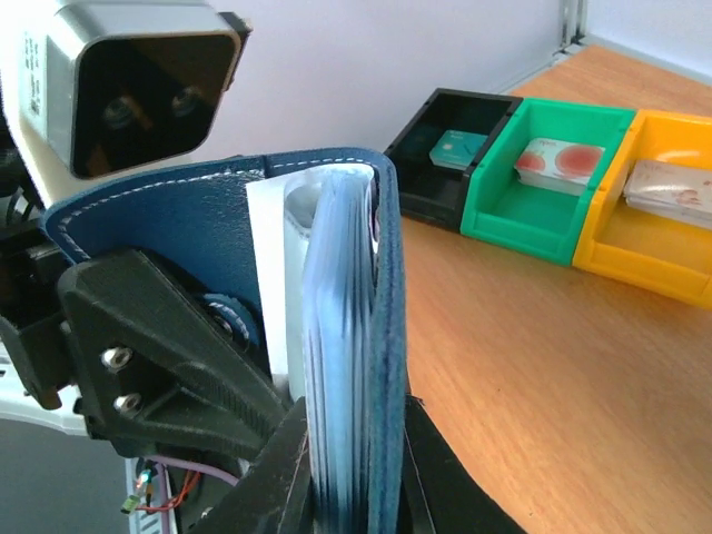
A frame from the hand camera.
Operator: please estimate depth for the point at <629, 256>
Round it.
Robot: roughly 39 centimeters
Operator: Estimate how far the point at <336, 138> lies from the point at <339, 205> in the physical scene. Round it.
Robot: roughly 63 centimeters
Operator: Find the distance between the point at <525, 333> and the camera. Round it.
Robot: roughly 43 centimeters
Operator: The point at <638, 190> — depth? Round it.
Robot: roughly 46 centimeters
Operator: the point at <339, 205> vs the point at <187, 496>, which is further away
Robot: the point at <187, 496>
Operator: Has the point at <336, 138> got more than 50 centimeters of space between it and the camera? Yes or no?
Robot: yes
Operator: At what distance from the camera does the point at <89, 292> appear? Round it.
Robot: roughly 11 centimeters
